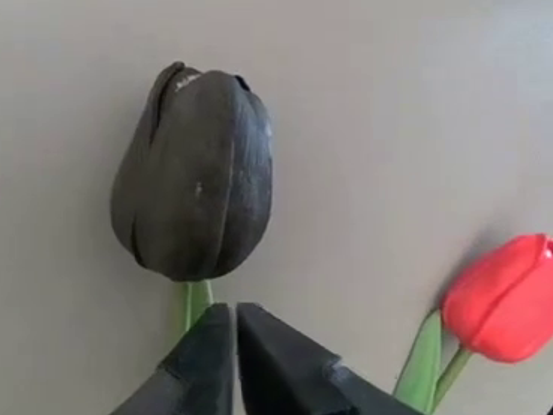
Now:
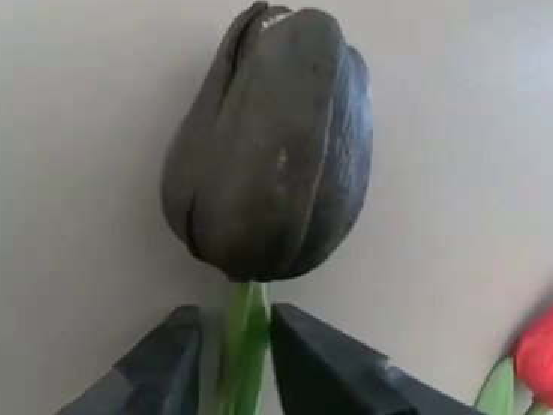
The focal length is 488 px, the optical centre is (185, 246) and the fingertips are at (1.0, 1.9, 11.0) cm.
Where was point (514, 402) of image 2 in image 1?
[442, 348]
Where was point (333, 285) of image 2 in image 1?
[268, 260]
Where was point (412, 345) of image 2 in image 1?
[348, 303]
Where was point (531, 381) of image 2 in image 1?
[455, 328]
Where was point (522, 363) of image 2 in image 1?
[448, 313]
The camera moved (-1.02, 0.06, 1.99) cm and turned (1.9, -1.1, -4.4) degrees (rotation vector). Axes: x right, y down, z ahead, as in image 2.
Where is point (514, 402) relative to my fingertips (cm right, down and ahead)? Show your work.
In image 1: (442, 348)
Lens distortion: small
Without the rotation = (442, 348) rotated by (-1.9, 1.1, 4.4) degrees = (447, 386)
Shift in x = 447 − 514 = -67 px
Pixels from centre = 447 − 185 = 262 px
Depth = (focal length × move right − pixels from centre × move ahead) ÷ shift = (488 × (-1.02) − 262 × 1.99) ÷ (-67) = (-497.76 − 521.38) ÷ (-67) = -1019.14 ÷ (-67) = 15.2 cm
Right of the camera ≈ 10.4 cm
Down from the camera ≈ 4.9 cm
Offset = (right, down, depth) − fingertips = (10.4, 4.9, 15.2) − (1.0, 1.9, 11.0) = (9.4, 3.0, 4.2) cm
Between the fingers? no
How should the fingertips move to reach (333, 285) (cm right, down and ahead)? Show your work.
In image 1: (268, 260)
Lens distortion: small
Without the rotation = (268, 260) rotated by (-1.9, 1.1, 4.4) degrees = (276, 283)
Shift in x = 276 − 333 = -57 px
Pixels from centre = 276 − 185 = 91 px
Depth = (focal length × move right − pixels from centre × move ahead) ÷ shift = (488 × (-1.02) − 91 × 1.99) ÷ (-57) = (-497.76 − 181.09) ÷ (-57) = -678.85 ÷ (-57) = 11.9 cm
Right of the camera = (x − centre x) × depth ÷ focal length = (333 − 185) × 11.9 ÷ 488 = 3.6 cm
Down from the camera = (y − centre y) × depth ÷ focal length = (285 − 246) × 11.9 ÷ 488 = 1.0 cm
Offset = (right, down, depth) − fingertips = (3.6, 1.0, 11.9) − (1.0, 1.9, 11.0) = (2.6, -0.9, 0.9) cm
Between the fingers? maybe
